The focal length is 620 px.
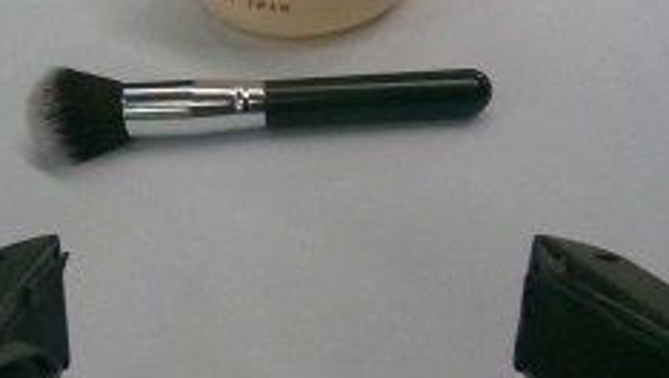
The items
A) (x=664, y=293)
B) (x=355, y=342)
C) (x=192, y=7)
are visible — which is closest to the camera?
(x=664, y=293)

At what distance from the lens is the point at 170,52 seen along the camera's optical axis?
0.270 m

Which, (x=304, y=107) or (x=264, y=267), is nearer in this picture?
(x=264, y=267)

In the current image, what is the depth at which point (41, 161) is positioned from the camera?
0.223 meters

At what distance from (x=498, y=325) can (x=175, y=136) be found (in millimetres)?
126

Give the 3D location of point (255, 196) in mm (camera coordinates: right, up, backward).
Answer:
(-27, -3, -211)

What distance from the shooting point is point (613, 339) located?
0.081 meters

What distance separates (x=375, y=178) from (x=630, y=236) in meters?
0.078

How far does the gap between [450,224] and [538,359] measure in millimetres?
109

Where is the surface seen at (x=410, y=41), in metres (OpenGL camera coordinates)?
(0.030, 0.060, -0.271)

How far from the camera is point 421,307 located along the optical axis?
0.182 m

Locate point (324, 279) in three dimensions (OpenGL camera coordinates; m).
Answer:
(-0.003, -0.027, -0.188)

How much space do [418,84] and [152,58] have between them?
4.56 inches

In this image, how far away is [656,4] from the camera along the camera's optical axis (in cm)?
28.6

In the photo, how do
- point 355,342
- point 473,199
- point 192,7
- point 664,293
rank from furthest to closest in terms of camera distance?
1. point 192,7
2. point 473,199
3. point 355,342
4. point 664,293

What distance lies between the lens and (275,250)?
0.639ft

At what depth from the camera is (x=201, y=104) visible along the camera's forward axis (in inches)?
8.66

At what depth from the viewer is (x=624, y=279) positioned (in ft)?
0.285

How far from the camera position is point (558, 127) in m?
0.234

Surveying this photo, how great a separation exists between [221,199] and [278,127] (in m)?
0.035

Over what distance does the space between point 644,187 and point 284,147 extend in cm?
11.7

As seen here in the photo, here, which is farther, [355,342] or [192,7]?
[192,7]

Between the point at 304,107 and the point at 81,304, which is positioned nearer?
the point at 81,304
